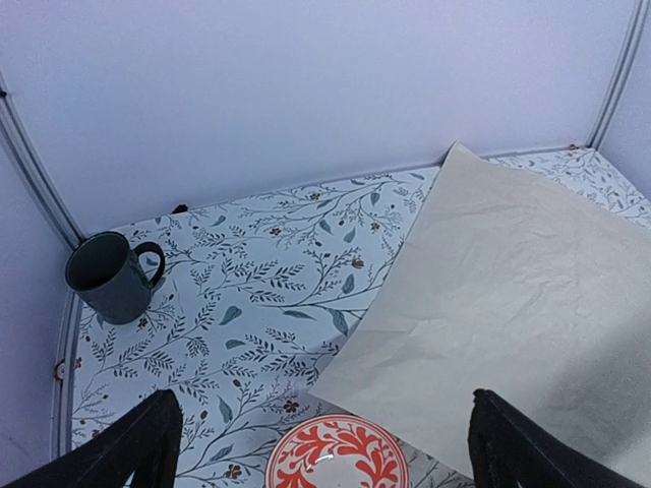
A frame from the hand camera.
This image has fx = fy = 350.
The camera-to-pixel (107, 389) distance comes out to 32.4 centimeters.
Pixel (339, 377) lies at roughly 29.3 centimeters from the camera.
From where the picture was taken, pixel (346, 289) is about 42.2 centimeters away.
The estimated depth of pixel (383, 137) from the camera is 55.8 centimeters.
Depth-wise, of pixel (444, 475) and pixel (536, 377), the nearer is pixel (444, 475).
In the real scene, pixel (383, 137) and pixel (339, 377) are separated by 40.5 centimeters, point to point.
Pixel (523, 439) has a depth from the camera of 6.2 centimeters.
